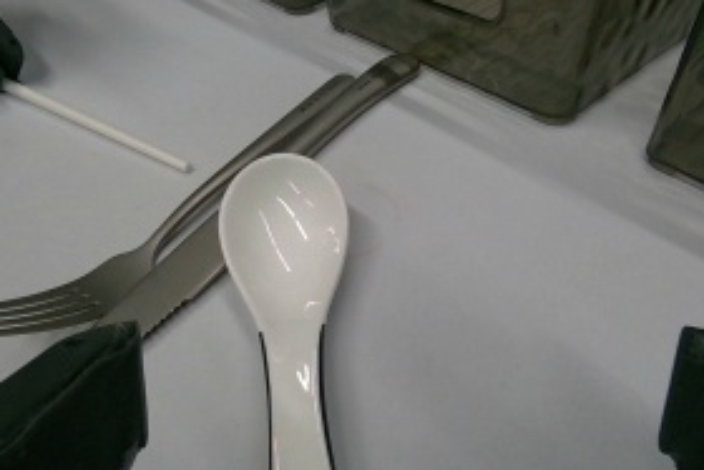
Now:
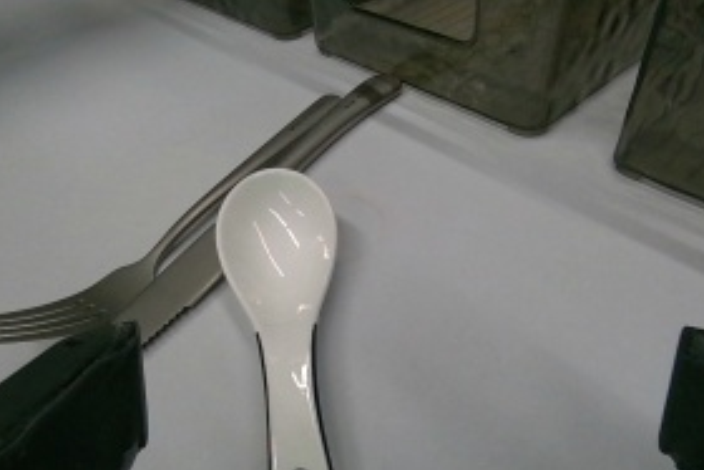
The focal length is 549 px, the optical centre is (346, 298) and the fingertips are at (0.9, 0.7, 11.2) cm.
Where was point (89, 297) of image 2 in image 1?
[83, 287]
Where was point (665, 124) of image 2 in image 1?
[703, 115]
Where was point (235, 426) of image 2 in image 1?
[235, 430]
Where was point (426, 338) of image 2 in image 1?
[440, 340]
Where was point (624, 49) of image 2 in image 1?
[661, 31]
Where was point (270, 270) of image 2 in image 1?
[276, 264]
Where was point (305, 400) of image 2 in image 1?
[310, 406]
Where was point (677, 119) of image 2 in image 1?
out of view
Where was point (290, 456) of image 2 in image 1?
[293, 468]
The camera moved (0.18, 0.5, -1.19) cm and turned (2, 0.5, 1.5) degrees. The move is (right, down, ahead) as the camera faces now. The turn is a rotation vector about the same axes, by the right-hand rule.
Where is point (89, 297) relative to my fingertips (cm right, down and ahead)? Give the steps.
In image 1: (83, 287)
Lens distortion: small, but there's too little parallax to triangulate reliably
Depth by eye ~ 19.9 cm
Right of the camera = (x - centre x) * depth / focal length = (89 - 346) * 19.9 / 549 = -9.3 cm
Down from the camera = (y - centre y) * depth / focal length = (297 - 298) * 19.9 / 549 = 0.0 cm
From the fingertips = (right, down, depth) - fingertips = (-9.3, 0.0, 19.9) - (0.9, 0.7, 11.2) = (-10.2, -0.7, 8.7) cm
Between the fingers? no
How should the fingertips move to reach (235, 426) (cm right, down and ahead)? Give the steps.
In image 1: (235, 430)
Lens distortion: small
With the camera's turn undone = (235, 430) rotated by (-2, -0.5, -1.5) degrees = (233, 454)
Shift in y = 454 - 426 = 28 px
Pixels from centre = 454 - 298 = 156 px
Depth = (focal length * move down - pixels from centre * move ahead) / shift = (549 * 0.5 - 156 * (-1.19)) / 28 = (274.5 - (-185.64)) / 28 = 460.14 / 28 = 16.4 cm
Right of the camera = (x - centre x) * depth / focal length = (235 - 346) * 16.4 / 549 = -3.3 cm
Down from the camera = (y - centre y) * depth / focal length = (426 - 298) * 16.4 / 549 = 3.8 cm
From the fingertips = (right, down, depth) - fingertips = (-3.3, 3.8, 16.4) - (0.9, 0.7, 11.2) = (-4.2, 3.1, 5.2) cm
Between the fingers? no
